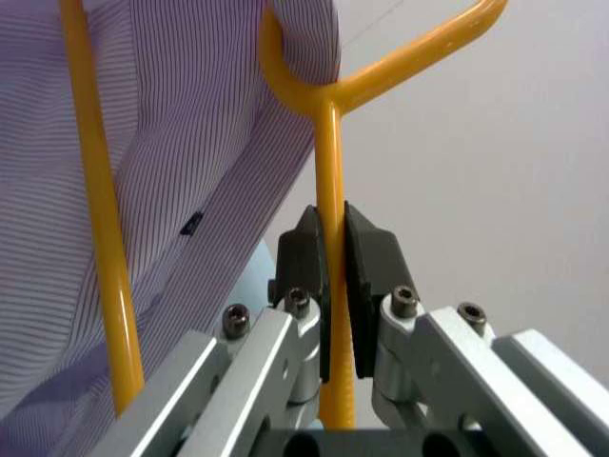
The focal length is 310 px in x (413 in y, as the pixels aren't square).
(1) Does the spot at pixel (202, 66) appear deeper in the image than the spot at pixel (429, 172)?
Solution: No.
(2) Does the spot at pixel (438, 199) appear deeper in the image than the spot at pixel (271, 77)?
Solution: Yes.
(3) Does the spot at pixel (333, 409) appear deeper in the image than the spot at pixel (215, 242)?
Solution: No.
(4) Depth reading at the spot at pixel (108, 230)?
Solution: That's 130 mm.
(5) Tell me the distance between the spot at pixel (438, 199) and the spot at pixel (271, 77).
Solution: Approximately 540 mm.
